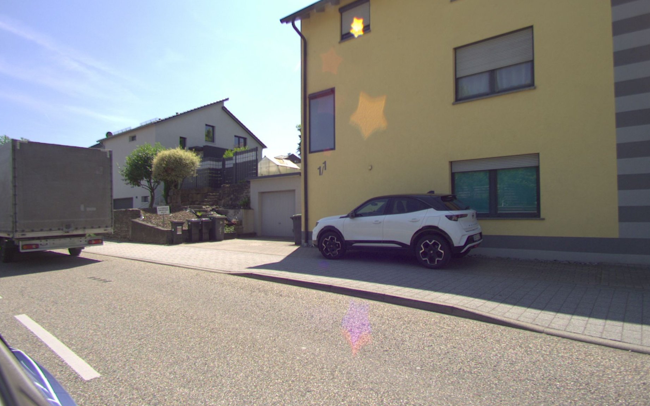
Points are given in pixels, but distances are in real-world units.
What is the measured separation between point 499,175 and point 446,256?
116 inches

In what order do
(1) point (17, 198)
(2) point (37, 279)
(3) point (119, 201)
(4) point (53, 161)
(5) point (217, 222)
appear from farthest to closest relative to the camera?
(5) point (217, 222), (3) point (119, 201), (4) point (53, 161), (1) point (17, 198), (2) point (37, 279)

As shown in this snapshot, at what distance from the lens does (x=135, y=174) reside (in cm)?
1881

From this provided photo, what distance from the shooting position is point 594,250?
724cm

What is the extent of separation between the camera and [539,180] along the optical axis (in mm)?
8012

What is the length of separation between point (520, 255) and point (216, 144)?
2708cm

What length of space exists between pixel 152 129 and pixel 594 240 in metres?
27.2

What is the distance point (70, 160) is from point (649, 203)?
13131mm

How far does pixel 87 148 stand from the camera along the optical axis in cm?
946

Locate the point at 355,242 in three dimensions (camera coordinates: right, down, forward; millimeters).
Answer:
(700, 894, 8164)

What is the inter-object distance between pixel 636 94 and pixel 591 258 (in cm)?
328

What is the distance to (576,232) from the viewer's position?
744cm

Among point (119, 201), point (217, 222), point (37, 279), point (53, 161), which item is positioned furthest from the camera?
point (217, 222)

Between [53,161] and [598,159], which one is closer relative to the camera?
[598,159]

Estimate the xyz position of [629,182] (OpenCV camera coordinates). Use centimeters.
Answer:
(600, -39, 697)

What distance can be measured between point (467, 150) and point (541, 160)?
63.8 inches

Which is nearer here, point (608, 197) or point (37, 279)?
point (608, 197)

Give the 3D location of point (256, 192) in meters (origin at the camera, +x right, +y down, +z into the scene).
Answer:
(-3.35, -0.52, 17.16)

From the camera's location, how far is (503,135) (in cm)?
837

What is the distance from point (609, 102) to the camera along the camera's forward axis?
720 centimetres

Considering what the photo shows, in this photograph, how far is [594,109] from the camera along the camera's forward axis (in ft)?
24.0

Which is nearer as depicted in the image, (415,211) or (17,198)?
(415,211)

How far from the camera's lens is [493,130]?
8480mm
